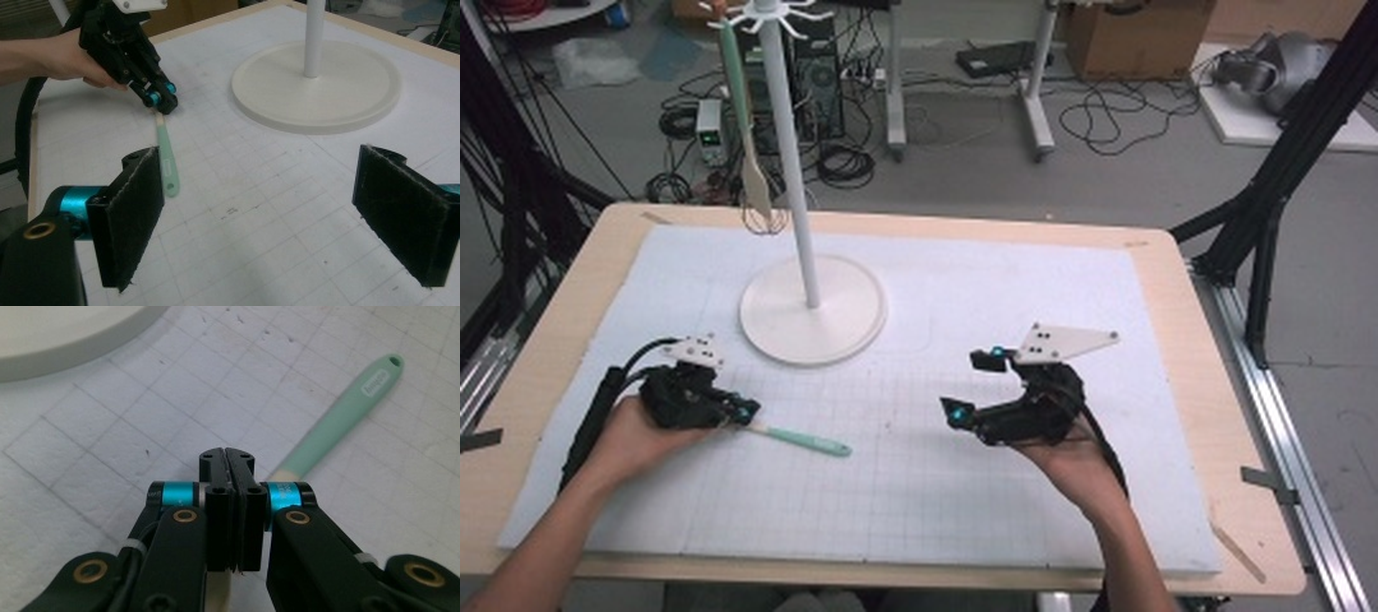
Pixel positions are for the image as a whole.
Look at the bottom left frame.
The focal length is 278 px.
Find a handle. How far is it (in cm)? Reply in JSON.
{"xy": [340, 415], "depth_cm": 13.9}
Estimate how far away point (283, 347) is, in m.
0.150
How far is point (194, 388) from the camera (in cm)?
13.0
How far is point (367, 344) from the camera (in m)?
0.163
